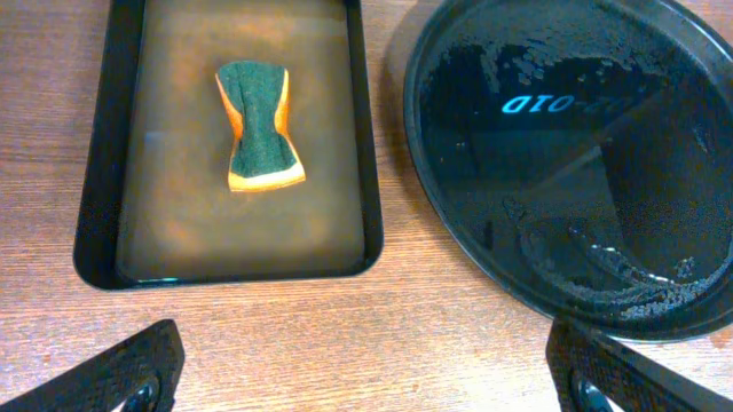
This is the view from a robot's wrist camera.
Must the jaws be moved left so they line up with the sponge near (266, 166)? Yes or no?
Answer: yes
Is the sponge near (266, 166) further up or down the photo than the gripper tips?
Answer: up
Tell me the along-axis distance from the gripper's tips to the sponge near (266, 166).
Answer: 18.4 centimeters
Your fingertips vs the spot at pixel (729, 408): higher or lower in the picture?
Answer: higher
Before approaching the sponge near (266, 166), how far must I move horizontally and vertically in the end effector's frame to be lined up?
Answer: 7.3 centimeters left, 2.0 centimeters down
